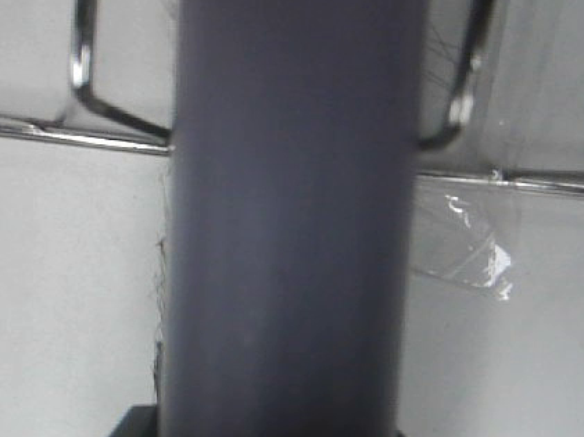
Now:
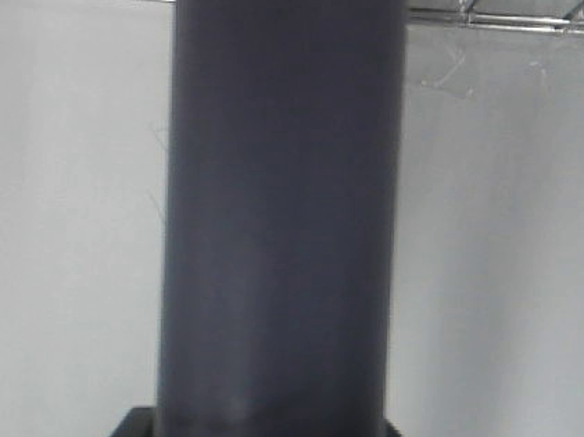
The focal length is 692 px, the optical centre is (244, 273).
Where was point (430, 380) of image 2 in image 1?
out of view
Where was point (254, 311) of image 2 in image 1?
moved
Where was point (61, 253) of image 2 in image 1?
out of view
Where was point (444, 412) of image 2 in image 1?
out of view
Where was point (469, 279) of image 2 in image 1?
out of view
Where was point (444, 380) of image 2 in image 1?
out of view
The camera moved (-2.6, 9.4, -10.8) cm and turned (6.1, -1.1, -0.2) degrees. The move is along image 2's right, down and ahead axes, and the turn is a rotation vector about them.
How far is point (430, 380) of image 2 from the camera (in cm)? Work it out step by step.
Same point in image 1: out of view, so can't triangulate
Depth by eye: about 30.2 cm
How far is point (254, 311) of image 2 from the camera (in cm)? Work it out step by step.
Same point in image 1: it moved, so can't triangulate
Depth by eye: about 8.3 cm
